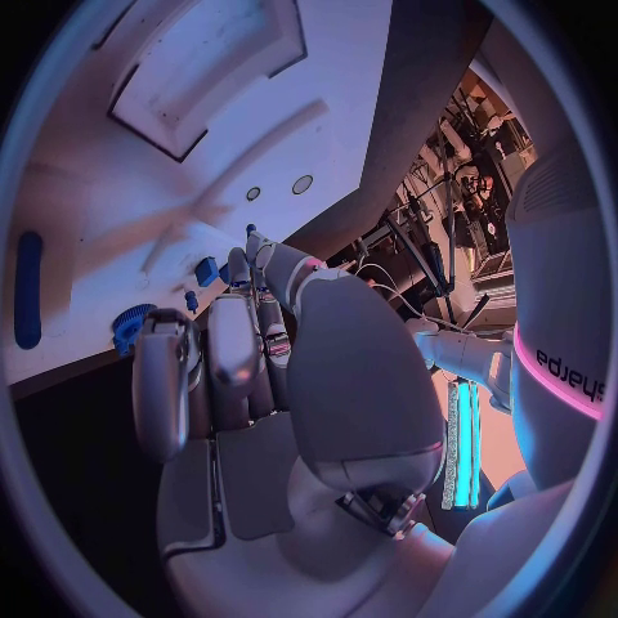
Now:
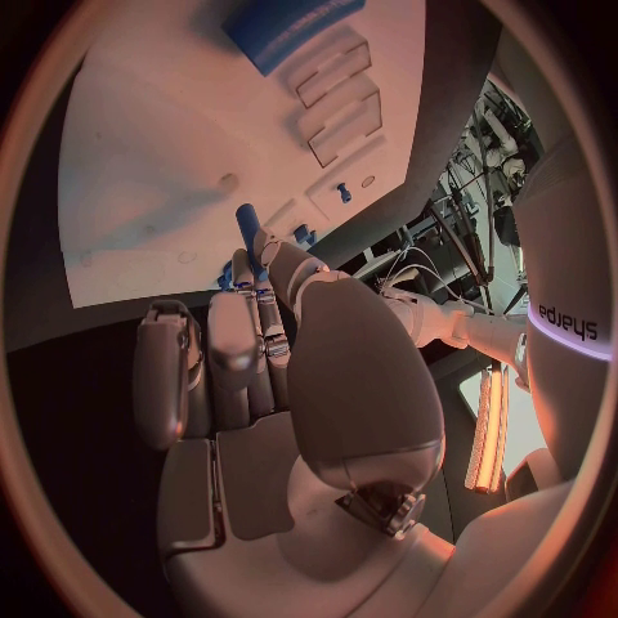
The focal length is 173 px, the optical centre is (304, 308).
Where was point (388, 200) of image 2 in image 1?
[338, 211]
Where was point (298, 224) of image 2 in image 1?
[200, 259]
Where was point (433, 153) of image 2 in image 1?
[397, 151]
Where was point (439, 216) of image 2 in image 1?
[395, 225]
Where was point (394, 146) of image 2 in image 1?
[344, 128]
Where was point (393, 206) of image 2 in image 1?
[345, 219]
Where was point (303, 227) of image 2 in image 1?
[208, 262]
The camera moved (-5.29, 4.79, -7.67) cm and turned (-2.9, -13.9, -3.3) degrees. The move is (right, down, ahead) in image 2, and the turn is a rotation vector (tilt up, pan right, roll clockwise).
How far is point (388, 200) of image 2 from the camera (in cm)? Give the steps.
Same point in image 1: (338, 211)
Lens distortion: too large to triangulate
Estimated depth ≈ 32.9 cm
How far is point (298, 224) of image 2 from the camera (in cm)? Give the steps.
Same point in image 1: (200, 259)
Lens distortion: too large to triangulate
Estimated depth ≈ 24.8 cm
